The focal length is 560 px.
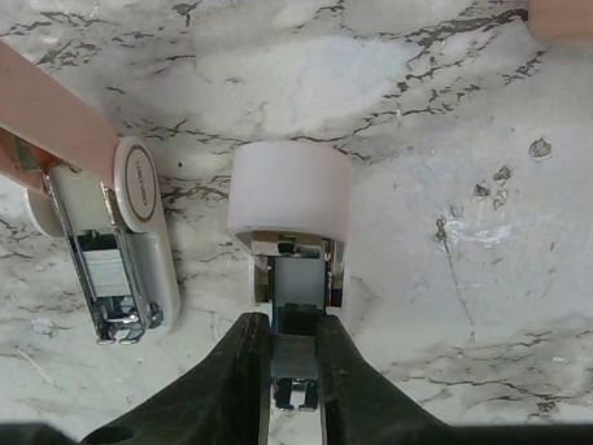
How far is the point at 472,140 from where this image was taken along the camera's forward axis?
15.6cm

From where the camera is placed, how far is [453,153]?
15.8cm

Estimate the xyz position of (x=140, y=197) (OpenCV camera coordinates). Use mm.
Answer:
(-41, -6, 152)

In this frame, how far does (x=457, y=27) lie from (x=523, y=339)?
0.315 feet

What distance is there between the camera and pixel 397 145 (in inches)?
6.24

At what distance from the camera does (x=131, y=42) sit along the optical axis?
0.513ft

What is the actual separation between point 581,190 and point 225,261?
0.349 feet

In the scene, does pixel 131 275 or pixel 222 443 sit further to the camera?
pixel 131 275

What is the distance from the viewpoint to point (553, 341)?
0.173 metres

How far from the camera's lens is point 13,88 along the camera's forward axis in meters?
0.105

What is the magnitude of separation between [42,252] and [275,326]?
8.2 centimetres

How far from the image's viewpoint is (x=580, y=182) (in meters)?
0.157

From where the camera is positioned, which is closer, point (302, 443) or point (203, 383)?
point (203, 383)

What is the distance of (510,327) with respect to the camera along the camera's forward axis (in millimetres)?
173

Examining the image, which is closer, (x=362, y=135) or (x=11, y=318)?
(x=362, y=135)

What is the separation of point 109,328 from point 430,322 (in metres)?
0.097

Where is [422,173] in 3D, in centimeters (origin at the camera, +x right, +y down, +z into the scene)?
(3.6, -1.4, 16.0)

